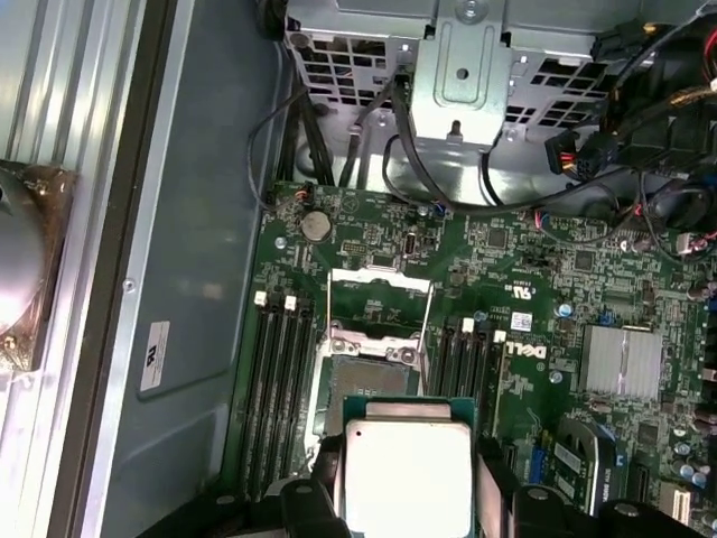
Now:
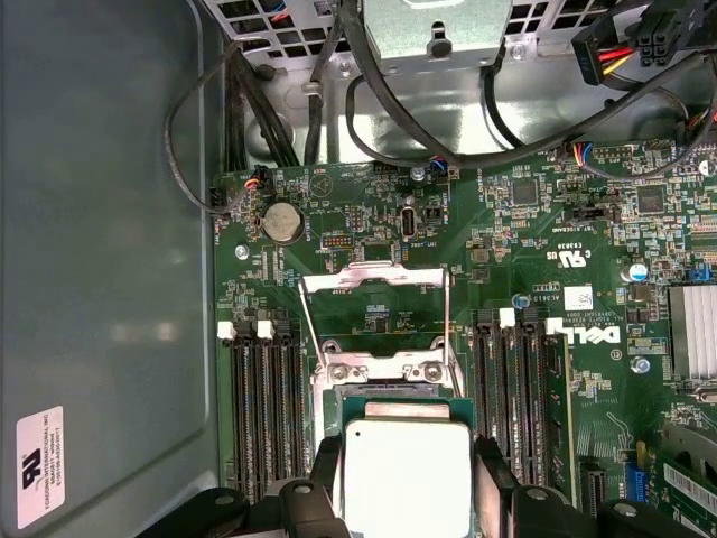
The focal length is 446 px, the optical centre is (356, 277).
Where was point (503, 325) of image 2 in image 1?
[464, 330]
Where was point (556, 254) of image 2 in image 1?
[511, 287]
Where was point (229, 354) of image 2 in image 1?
[256, 317]
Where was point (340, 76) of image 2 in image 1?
[377, 125]
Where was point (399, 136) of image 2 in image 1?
[413, 178]
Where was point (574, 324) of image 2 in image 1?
[515, 339]
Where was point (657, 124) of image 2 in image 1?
[599, 207]
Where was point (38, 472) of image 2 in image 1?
[153, 359]
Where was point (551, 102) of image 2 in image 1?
[529, 176]
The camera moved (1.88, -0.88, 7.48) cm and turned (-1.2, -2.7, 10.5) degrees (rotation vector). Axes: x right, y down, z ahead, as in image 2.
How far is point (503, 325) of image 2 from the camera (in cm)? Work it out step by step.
Same point in image 1: (464, 330)
Lens distortion: small
With the camera's turn undone = (464, 330) rotated by (1.2, 2.7, -10.5) degrees = (493, 299)
Parallax in y = 299 − 325 = -26 px
Pixels from centre = 299 − 277 = 22 px
Depth = (focal length × move down − pixels from centre × move ahead) / parallax = (446 × (-0.88) − 22 × 7.48) / (-26) = (-392.48 − 164.56) / (-26) = -557.04 / (-26) = 21.4 cm
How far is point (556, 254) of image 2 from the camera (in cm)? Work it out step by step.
Same point in image 1: (511, 287)
Lens distortion: small
With the camera's turn undone = (511, 287) rotated by (1.2, 2.7, -10.5) degrees = (533, 247)
Parallax in x = 533 − 556 = -23 px
Pixels from centre = 533 − 356 = 177 px
Depth = (focal length × move right − pixels from centre × move ahead) / parallax = (446 × 1.88 − 177 × 7.48) / (-23) = (838.48 − 1323.96) / (-23) = -485.48 / (-23) = 21.1 cm
